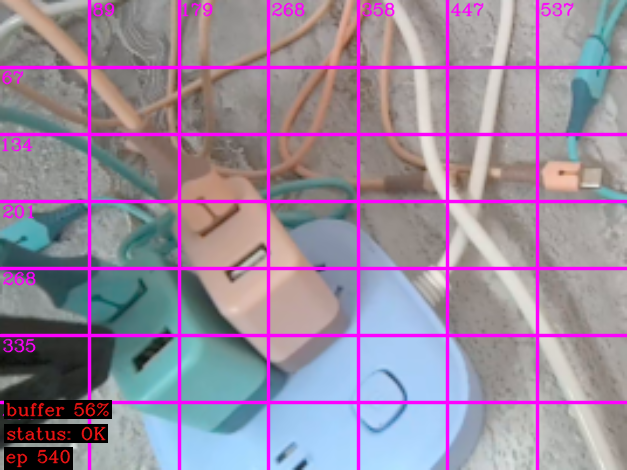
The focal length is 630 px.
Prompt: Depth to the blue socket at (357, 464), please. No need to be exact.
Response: It's 19 cm away.

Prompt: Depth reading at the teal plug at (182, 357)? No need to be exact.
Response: The depth is 18 cm.

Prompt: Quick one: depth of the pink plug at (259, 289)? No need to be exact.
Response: Somewhere near 18 cm.

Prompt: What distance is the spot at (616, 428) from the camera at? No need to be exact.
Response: About 19 cm.

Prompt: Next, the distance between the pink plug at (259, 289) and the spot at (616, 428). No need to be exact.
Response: Roughly 12 cm in a straight line.

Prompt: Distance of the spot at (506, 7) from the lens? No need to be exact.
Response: 28 cm.

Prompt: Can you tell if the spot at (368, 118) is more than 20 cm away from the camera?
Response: Yes.

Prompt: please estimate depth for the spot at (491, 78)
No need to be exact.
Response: That's 26 cm.

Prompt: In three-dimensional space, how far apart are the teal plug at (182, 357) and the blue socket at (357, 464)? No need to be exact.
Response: Roughly 6 cm.

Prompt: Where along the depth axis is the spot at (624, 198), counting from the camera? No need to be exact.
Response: Looks like 22 cm.

